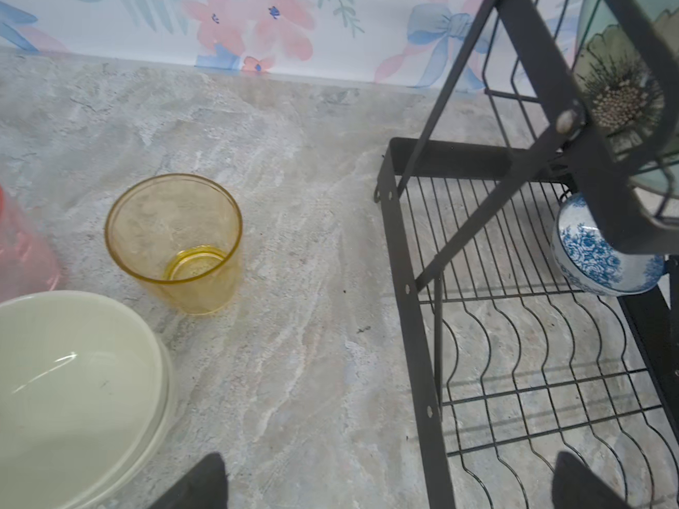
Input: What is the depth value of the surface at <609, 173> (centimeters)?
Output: 11.8 centimetres
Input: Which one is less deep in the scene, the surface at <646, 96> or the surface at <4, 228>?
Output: the surface at <646, 96>
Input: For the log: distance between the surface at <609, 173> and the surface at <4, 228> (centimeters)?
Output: 33.1 centimetres
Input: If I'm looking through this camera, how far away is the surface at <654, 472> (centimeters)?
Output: 30.4 centimetres
